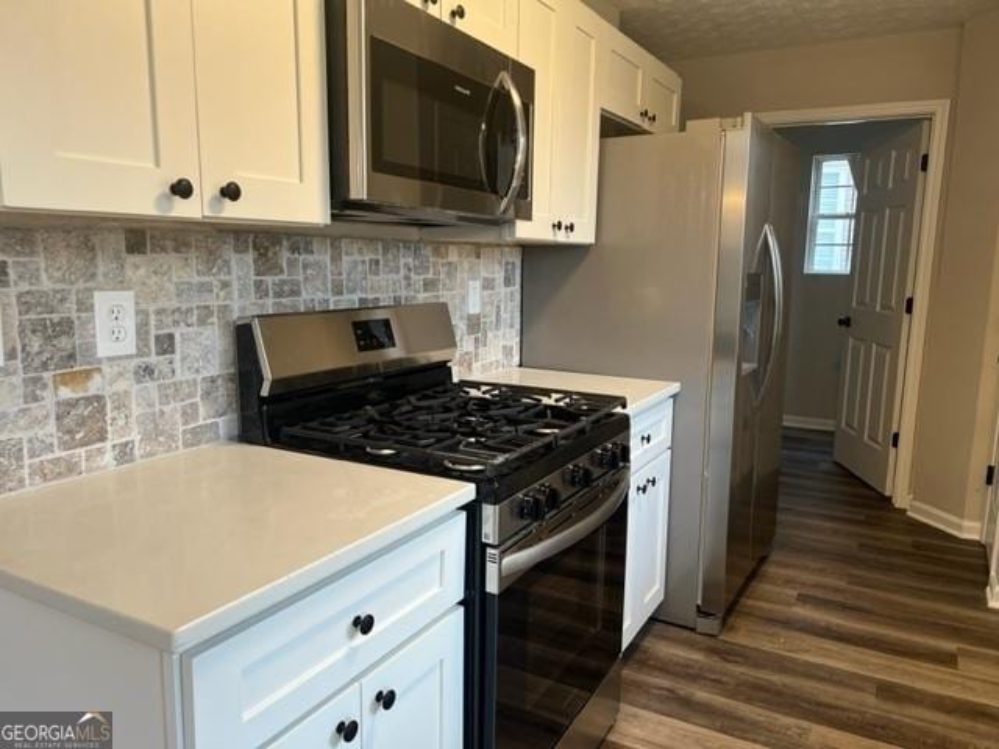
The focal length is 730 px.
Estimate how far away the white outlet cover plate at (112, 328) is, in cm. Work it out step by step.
Edge pixels: (114, 290), (116, 357)
Real size ≈ 12.6 cm
Size in pixels = √((116 − 114)² + (357 − 290)²) = 67 px
Distance from the camera = focal length × real size / size in pixels = 730 × 12.6 / 67 = 137.3 cm
